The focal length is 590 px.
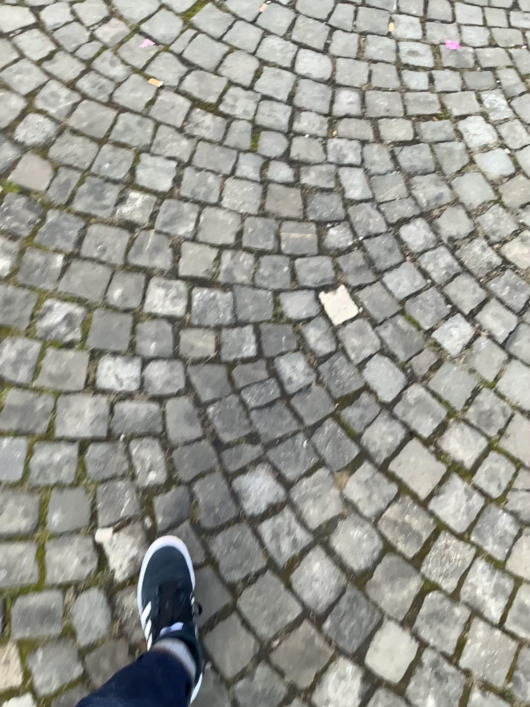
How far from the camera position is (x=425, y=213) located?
1.51 meters

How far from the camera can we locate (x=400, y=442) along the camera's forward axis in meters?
1.28

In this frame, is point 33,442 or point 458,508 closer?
point 33,442

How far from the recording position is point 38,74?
4.80 feet

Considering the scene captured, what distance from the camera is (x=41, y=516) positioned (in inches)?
44.4

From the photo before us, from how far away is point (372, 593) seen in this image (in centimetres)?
118

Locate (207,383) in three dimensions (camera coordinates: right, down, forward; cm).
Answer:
(-12, 8, 126)

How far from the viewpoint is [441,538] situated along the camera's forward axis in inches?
48.4

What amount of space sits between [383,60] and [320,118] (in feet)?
0.92

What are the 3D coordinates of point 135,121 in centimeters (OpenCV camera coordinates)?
(-32, -56, 146)

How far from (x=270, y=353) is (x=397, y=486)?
1.30 ft

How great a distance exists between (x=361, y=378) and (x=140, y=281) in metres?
0.54

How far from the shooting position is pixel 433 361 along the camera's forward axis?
4.46 feet

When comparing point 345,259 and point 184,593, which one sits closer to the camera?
point 184,593

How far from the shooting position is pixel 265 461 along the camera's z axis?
4.03ft

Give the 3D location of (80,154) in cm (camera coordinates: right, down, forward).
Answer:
(-44, -46, 140)

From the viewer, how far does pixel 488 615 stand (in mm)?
1195

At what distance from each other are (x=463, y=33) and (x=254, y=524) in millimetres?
1500

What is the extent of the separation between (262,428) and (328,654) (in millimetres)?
454

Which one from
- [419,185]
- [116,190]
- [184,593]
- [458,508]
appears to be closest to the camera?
[184,593]

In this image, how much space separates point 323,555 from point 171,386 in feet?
1.53

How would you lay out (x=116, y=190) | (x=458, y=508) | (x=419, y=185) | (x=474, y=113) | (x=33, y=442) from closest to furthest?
(x=33, y=442), (x=458, y=508), (x=116, y=190), (x=419, y=185), (x=474, y=113)
